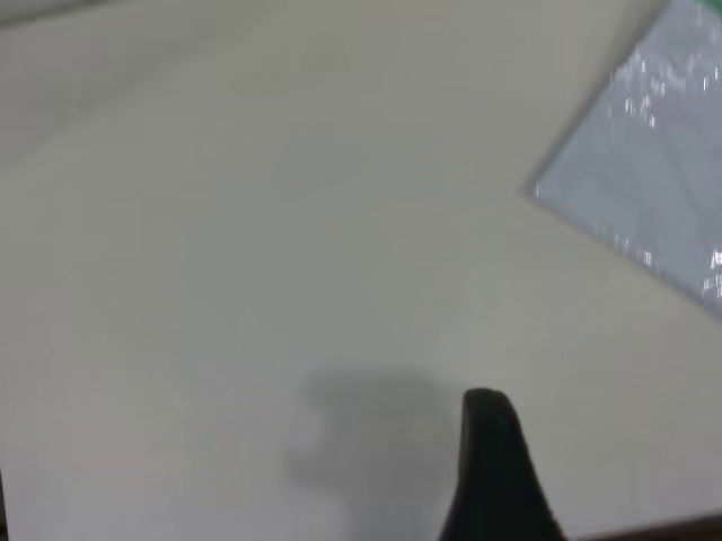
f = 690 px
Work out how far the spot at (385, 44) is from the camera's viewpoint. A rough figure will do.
25 in from the camera.
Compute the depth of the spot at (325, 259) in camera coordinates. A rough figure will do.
I'd say 24 in.
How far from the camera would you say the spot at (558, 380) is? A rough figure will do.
Somewhere near 23 in.
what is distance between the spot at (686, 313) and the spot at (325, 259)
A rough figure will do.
Estimated: 12 in.
